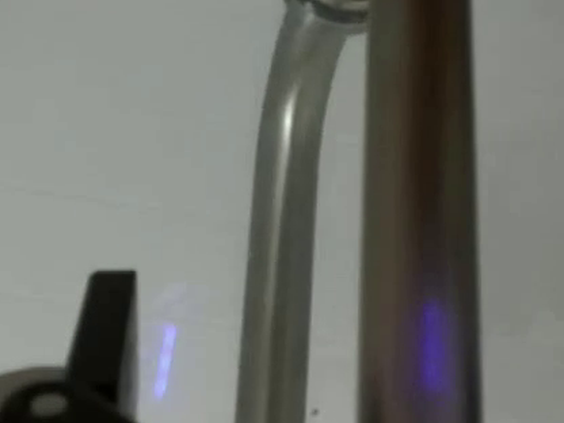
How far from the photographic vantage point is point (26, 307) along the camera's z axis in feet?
2.745

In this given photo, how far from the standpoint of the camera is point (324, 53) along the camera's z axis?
26.1 centimetres

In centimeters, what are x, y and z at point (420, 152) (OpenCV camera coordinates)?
(2.3, -1.0, 16.7)

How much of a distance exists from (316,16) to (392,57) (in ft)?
0.247

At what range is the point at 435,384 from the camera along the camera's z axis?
0.490 ft

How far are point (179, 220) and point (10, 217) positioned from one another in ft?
0.484

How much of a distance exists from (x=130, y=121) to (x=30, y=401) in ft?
2.629

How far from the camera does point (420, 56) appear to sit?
0.176 meters

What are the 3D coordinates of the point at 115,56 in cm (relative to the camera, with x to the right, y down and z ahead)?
(-15.5, -14.5, 91.5)

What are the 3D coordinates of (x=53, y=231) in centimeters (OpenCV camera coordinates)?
(-20.0, 1.7, 85.9)

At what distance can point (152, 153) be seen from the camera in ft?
2.934

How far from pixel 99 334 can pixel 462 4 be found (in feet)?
0.316

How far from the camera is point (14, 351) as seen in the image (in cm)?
82.4

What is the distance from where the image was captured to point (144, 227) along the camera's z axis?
0.874 metres

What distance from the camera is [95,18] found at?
922mm

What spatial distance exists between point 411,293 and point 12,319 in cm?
72.4

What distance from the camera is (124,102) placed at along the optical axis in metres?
0.903
